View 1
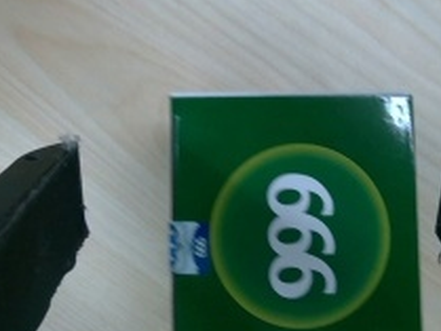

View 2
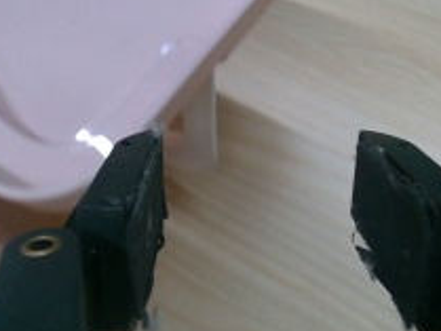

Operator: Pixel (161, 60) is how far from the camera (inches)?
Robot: Estimated at 6.7 in.
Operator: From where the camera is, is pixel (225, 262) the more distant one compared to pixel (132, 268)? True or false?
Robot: true
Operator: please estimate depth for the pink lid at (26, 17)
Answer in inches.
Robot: Its depth is about 7.5 in.
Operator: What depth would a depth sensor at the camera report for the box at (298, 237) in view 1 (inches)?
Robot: About 5.4 in from the camera.
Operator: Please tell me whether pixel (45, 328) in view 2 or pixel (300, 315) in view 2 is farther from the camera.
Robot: My answer is pixel (300, 315) in view 2.
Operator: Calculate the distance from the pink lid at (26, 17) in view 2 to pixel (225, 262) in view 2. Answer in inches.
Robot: The distance is about 5.7 in.
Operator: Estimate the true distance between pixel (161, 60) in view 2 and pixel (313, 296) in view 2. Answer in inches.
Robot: I'd say 5.1 in.
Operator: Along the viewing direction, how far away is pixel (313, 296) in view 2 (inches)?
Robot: Around 8.6 in.
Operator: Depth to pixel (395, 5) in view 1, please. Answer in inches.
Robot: 8.5 in from the camera.
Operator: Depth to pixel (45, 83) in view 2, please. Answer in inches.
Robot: Close to 6.8 in.
